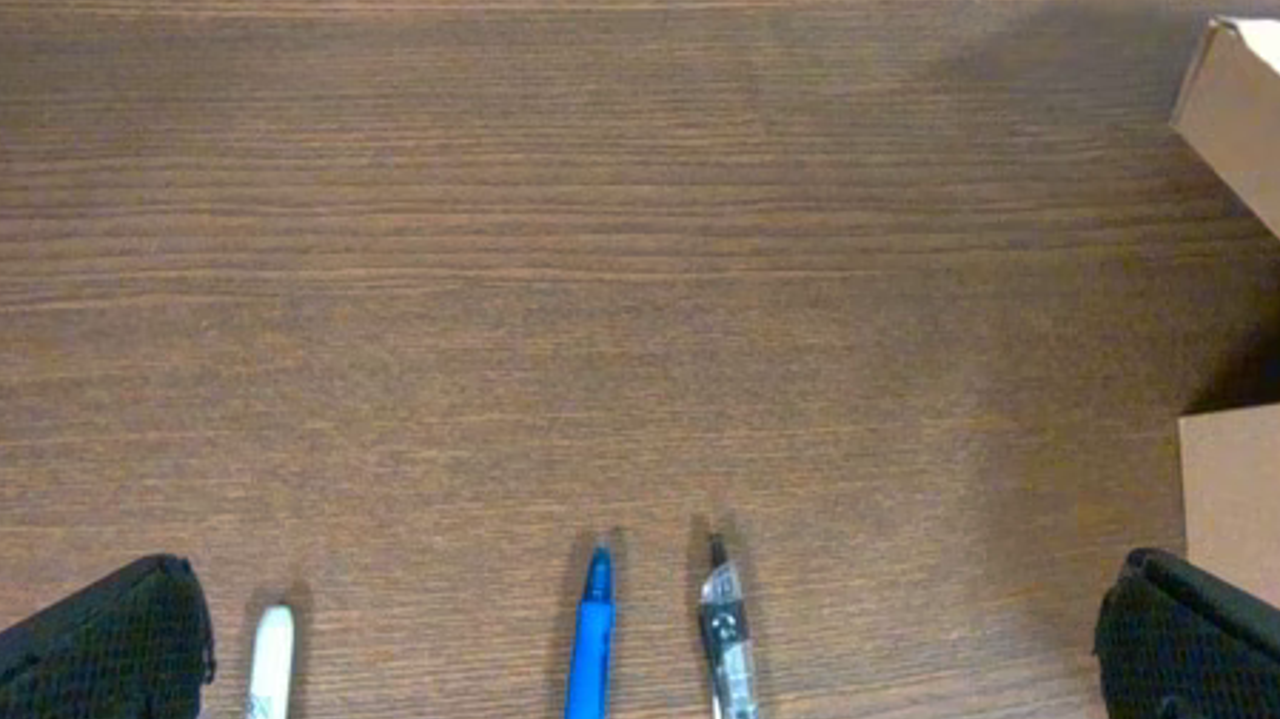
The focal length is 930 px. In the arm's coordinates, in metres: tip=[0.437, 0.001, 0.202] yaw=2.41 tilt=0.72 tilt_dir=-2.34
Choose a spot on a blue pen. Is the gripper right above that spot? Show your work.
Blue pen: at (588, 683)
Spot straight below the gripper: (644, 550)
Gap right in the image ≈ -0.017 m
Gap up in the image ≈ -0.038 m
Image right, in the arm's axes = (cos(yaw), sin(yaw)) = (cos(2.41), sin(2.41)) = (-0.744, 0.668)
Image up, in the arm's axes = (-sin(yaw), cos(yaw)) = (-0.668, -0.744)
Move = gap right · image right + gap up · image up = -0.017 · (-0.744, 0.668) + (-0.038) · (-0.668, -0.744) = (0.038, 0.017) m
Goal = tip + move = (0.437, 0.001) + (0.038, 0.017) = (0.475, 0.018) m
Length of the move = √(0.038² + 0.017²) = 0.042 m
Lined up (within 0.02 m)? 0.042 ≥ 0.02, so no
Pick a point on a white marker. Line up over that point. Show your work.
White marker: at (272, 674)
Spot straight below the gripper: (644, 550)
Gap right in the image ≈ -0.112 m
Gap up in the image ≈ -0.036 m
Image right, in the arm's axes = (cos(yaw), sin(yaw)) = (cos(2.41), sin(2.41)) = (-0.744, 0.668)
Image up, in the arm's axes = (-sin(yaw), cos(yaw)) = (-0.668, -0.744)
Move = gap right · image right + gap up · image up = -0.112 · (-0.744, 0.668) + (-0.036) · (-0.668, -0.744) = (0.107, -0.048) m
Goal = tip + move = (0.437, 0.001) + (0.107, -0.048) = (0.544, -0.047) m
Length of the move = √(0.107² + (-0.048)²) = 0.117 m
Lined up before moving (within 0.02 m)? 0.117 ≥ 0.02, so no
